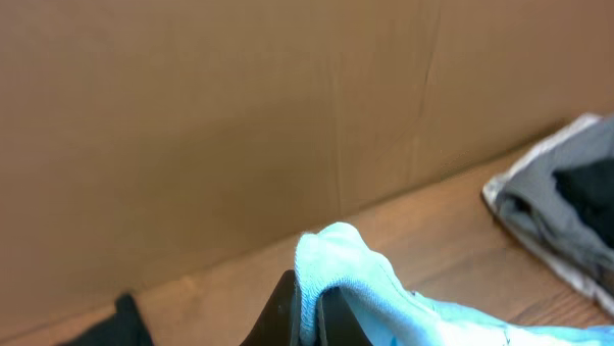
**Question:** How far is it from pixel column 267, row 286 over to pixel column 231, row 140?
a) 48.0 cm
b) 17.8 cm
c) 78.8 cm
d) 29.2 cm
**Answer:** d) 29.2 cm

**Question:** How far is it from pixel column 297, row 143 over to pixel column 307, row 212?
a) 31.1 cm
b) 54.7 cm
c) 17.6 cm
d) 10.0 cm
**Answer:** c) 17.6 cm

**Question:** How far is it from pixel column 381, row 214 over to pixel column 505, row 148?
a) 29.1 cm
b) 20.4 cm
**Answer:** a) 29.1 cm

**Question:** Determine whether pixel column 505, row 148 is positioned farther from the camera than pixel column 267, row 286.
a) No
b) Yes
**Answer:** b) Yes

**Question:** Depth of pixel column 297, row 143 from the viewer?
a) 28.8 cm
b) 44.2 cm
**Answer:** b) 44.2 cm

**Question:** Compare the depth of pixel column 381, row 214 and pixel column 231, row 140. Which is farther?
a) pixel column 381, row 214
b) pixel column 231, row 140
**Answer:** a) pixel column 381, row 214

**Question:** please estimate depth for pixel column 218, row 306
a) 121.3 cm
b) 56.1 cm
**Answer:** b) 56.1 cm

